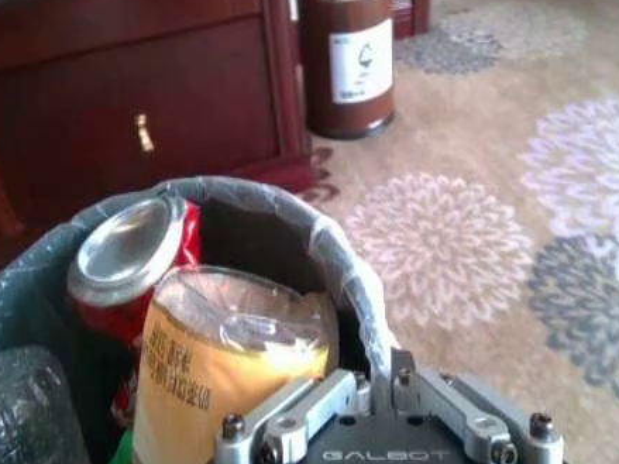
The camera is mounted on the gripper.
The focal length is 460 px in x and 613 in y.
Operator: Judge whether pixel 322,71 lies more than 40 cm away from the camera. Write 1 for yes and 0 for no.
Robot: 1
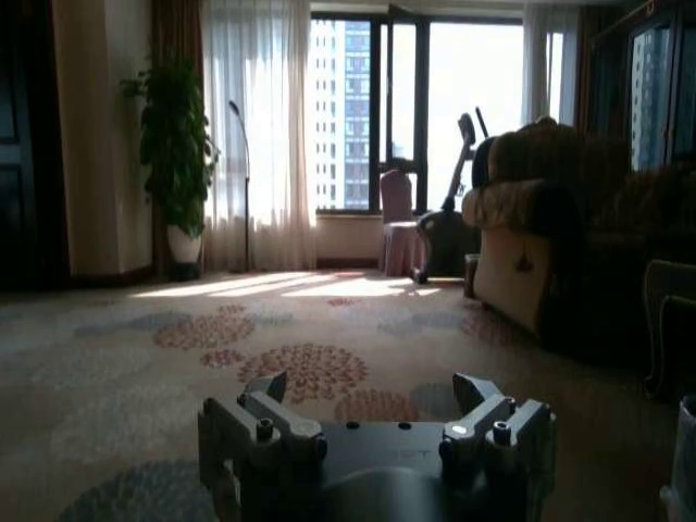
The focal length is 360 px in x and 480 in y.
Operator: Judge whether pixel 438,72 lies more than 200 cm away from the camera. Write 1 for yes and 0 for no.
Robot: 1
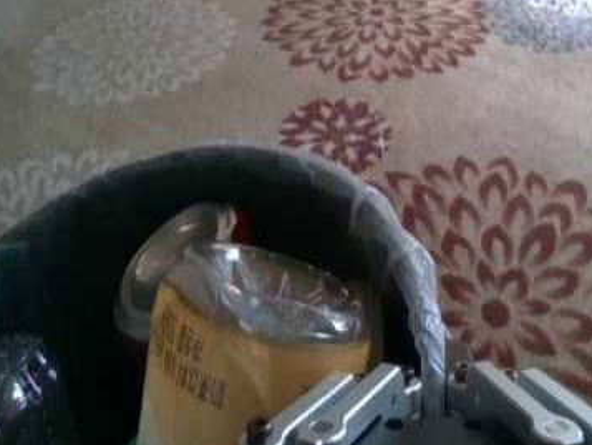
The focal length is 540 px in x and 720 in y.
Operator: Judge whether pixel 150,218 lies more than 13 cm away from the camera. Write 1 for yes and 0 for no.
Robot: 1
